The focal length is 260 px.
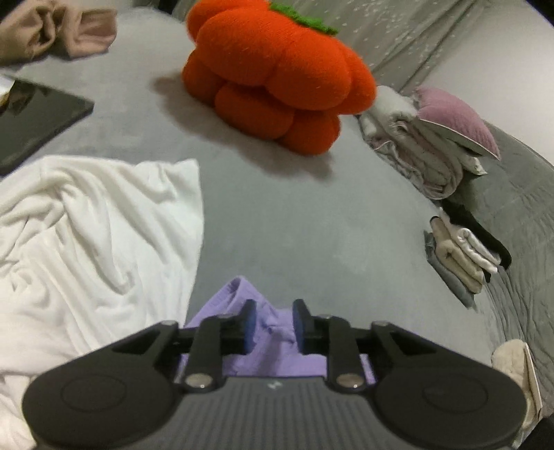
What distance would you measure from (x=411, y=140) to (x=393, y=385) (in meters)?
1.06

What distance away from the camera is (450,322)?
0.40 meters

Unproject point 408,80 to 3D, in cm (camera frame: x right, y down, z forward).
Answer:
(122.0, -149.5, 178.3)

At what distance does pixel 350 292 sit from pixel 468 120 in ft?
3.11

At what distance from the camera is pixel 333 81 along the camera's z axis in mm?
293

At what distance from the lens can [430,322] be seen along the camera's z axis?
1.162 ft

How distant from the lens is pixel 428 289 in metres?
0.42

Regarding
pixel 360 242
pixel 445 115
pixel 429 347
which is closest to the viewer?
pixel 429 347

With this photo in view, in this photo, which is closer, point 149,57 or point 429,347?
point 429,347

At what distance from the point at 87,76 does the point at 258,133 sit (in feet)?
1.02

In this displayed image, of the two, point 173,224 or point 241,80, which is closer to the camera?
point 173,224

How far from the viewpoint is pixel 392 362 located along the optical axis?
6.3 centimetres

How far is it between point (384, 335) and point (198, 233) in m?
0.16

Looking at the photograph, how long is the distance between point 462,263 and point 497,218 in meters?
0.61

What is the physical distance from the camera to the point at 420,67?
165.7 centimetres

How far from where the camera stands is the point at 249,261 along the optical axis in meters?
0.23

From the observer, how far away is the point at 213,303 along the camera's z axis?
7.00 inches

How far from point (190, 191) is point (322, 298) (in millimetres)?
160

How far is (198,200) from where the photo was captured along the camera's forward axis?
21.9 cm

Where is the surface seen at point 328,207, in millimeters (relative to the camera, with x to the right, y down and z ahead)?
(81, -56, 383)

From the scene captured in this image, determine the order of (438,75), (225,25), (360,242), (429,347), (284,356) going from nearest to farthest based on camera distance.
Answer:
(429,347) < (284,356) < (225,25) < (360,242) < (438,75)

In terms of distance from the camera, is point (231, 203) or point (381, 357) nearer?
point (381, 357)

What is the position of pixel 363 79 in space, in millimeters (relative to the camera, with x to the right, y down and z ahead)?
(138, -257, 327)
